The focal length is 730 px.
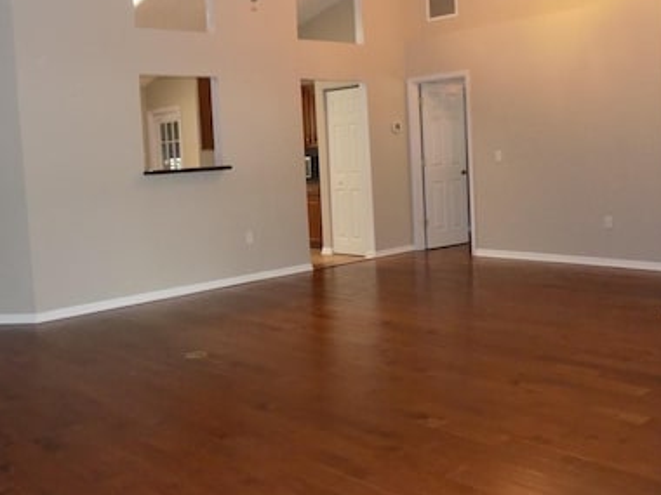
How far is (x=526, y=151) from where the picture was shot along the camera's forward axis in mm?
7716

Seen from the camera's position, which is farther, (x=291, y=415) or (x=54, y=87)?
(x=54, y=87)

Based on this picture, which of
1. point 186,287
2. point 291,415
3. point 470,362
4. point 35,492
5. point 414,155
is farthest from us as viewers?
point 414,155

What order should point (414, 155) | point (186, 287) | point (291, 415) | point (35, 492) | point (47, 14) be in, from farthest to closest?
1. point (414, 155)
2. point (186, 287)
3. point (47, 14)
4. point (291, 415)
5. point (35, 492)

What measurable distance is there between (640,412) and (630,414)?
6 centimetres

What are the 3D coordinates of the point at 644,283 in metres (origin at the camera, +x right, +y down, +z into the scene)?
(2.57, 0.29, 6.35)

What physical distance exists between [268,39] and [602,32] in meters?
3.13

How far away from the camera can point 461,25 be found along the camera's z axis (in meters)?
8.03

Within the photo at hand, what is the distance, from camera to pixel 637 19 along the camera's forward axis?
672 centimetres

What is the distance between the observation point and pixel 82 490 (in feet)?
9.22

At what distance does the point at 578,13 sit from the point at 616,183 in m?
1.66

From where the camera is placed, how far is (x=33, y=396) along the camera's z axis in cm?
391

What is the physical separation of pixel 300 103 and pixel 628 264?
11.4 ft

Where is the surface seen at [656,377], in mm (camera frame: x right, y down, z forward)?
(1634, 649, 3927)

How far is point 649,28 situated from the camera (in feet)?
21.8

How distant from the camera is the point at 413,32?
331 inches

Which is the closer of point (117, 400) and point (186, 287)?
point (117, 400)

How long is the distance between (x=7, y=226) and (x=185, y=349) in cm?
194

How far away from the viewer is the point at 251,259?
710cm

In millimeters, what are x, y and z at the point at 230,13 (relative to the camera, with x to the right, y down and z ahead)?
(-942, -2213, 6721)

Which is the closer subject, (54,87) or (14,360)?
(14,360)

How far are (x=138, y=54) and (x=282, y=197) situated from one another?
2.05m

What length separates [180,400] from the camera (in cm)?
379
